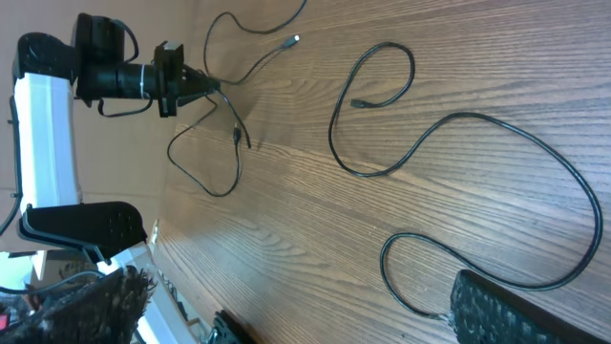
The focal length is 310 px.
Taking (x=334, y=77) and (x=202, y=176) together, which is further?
(x=202, y=176)

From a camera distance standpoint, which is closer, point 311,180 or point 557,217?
point 557,217

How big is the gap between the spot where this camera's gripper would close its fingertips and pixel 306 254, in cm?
42.5

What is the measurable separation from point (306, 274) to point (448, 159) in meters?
0.28

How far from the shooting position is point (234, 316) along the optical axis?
62.7 cm

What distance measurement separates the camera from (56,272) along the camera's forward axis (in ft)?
10.64

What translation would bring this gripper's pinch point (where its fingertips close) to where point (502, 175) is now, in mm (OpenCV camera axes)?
(213, -30, 232)

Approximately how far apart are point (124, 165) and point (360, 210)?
69.8cm

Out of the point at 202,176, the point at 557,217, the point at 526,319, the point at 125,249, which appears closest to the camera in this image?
the point at 526,319

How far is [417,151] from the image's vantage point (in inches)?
15.54

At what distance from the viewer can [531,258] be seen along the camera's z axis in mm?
303

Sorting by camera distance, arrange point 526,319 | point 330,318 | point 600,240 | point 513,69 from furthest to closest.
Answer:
point 330,318 → point 513,69 → point 600,240 → point 526,319

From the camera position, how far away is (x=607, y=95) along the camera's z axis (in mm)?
277

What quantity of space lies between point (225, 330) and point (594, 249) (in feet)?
1.91

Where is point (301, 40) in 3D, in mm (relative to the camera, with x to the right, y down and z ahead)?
(-3, -239, 567)

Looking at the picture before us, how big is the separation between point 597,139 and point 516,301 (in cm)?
30.6

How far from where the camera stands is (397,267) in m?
0.40

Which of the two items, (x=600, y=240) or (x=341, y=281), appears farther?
(x=341, y=281)

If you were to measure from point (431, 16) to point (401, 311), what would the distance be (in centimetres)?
38.0

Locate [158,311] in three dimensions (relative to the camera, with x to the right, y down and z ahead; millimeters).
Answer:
(-208, 203, 442)

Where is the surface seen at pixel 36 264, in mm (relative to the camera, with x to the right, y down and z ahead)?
(-2744, 964, 3161)

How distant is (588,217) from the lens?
27.8cm

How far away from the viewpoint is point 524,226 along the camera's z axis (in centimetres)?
30.9

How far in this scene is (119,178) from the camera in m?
0.84

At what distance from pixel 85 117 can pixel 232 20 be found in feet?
1.42

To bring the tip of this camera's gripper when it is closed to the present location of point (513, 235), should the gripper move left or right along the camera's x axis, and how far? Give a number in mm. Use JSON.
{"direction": "right", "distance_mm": 216}

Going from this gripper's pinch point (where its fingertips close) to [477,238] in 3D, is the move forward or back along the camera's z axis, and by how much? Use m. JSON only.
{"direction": "forward", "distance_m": 0.242}
